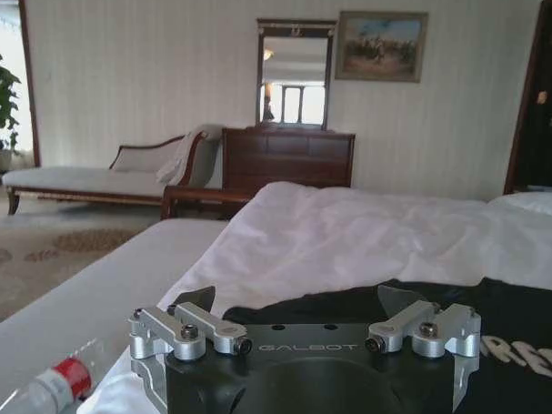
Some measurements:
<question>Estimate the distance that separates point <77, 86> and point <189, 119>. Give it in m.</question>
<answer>1.2 metres</answer>
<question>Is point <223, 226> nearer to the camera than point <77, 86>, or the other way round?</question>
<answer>Point <223, 226></answer>
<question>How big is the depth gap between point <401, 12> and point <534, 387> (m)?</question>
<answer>2.9 metres</answer>
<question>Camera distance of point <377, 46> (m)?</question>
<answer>3.4 metres</answer>
